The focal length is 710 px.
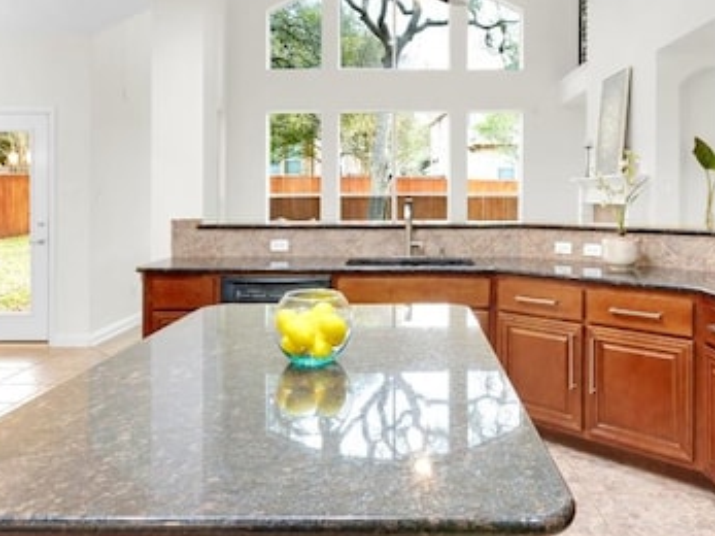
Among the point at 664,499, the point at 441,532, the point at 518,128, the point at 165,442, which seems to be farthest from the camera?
the point at 518,128

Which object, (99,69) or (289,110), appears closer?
(99,69)

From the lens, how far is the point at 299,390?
1.42 m

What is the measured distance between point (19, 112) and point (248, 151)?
4.17 meters

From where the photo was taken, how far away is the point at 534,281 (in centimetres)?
355

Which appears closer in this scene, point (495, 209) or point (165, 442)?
point (165, 442)

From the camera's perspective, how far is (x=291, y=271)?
3.84 m

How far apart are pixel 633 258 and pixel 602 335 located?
0.56m

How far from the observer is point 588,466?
11.1 feet

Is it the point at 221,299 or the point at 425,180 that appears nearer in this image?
the point at 221,299

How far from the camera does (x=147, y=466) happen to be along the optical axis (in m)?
1.05

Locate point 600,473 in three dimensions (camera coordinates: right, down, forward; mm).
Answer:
(1139, 949, 3302)

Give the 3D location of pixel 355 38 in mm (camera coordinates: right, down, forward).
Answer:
(-16, -3298, 9988)

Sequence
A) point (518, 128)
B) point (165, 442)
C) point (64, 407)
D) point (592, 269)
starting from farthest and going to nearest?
point (518, 128) → point (592, 269) → point (64, 407) → point (165, 442)

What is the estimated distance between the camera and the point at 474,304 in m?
3.77

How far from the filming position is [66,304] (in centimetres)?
629

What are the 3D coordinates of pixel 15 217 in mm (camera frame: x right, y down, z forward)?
(-2821, -444, 6241)

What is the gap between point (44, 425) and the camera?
1265mm

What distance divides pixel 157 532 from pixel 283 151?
9453 mm

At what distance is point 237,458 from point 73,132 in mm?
5651

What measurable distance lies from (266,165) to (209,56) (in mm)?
5399

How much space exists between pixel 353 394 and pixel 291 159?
8.94m

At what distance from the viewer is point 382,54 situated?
998cm
